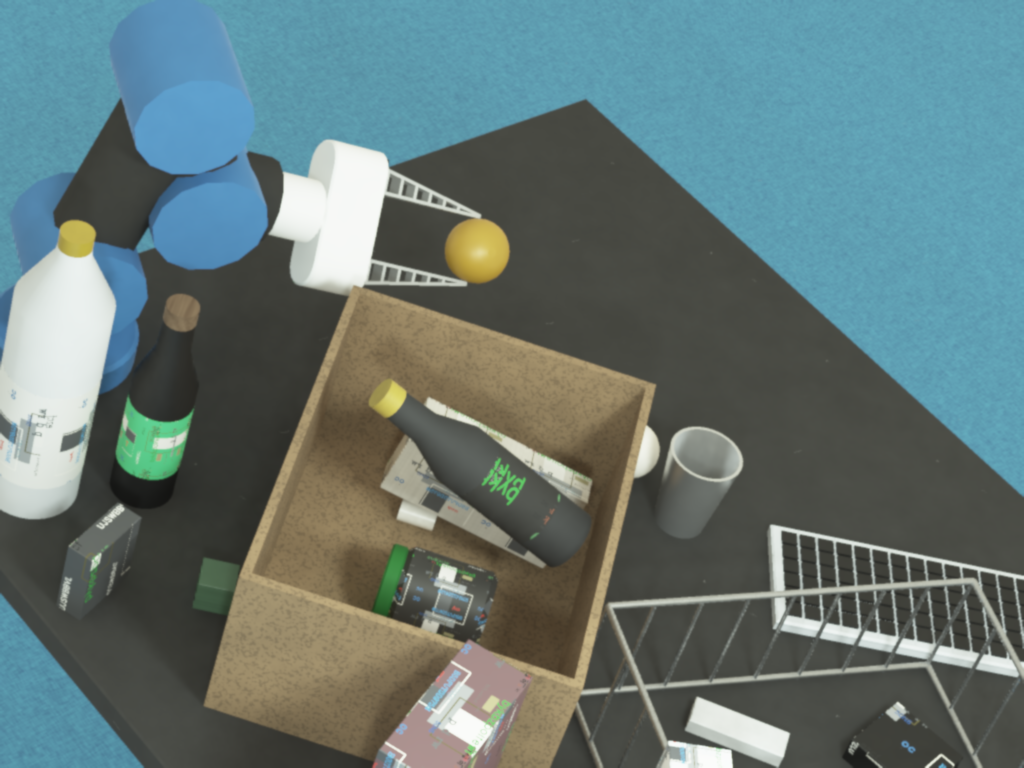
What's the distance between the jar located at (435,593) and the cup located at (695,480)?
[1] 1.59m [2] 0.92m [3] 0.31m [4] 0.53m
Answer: 3
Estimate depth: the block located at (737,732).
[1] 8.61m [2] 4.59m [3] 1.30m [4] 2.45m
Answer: 4
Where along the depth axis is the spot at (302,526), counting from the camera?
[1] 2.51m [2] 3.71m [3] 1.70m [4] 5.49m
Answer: 1
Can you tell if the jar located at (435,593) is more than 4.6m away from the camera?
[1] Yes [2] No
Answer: 2
